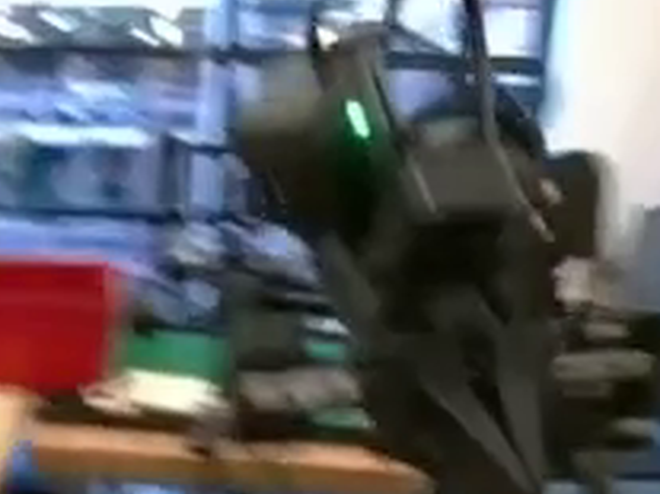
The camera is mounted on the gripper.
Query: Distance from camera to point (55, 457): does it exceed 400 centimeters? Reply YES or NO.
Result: NO.
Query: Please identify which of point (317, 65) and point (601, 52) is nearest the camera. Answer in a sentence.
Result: Of point (601, 52) and point (317, 65), the one nearer the lens is point (317, 65).
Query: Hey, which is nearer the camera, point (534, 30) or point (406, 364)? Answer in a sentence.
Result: Comparing point (534, 30) with point (406, 364), the nearer to the camera is point (406, 364).
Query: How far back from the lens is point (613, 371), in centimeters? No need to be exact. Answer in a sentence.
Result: In camera coordinates, point (613, 371) has a depth of 49 centimeters.
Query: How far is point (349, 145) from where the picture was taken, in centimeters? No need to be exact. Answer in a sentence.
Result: Measured from the camera, point (349, 145) is 50 centimeters away.
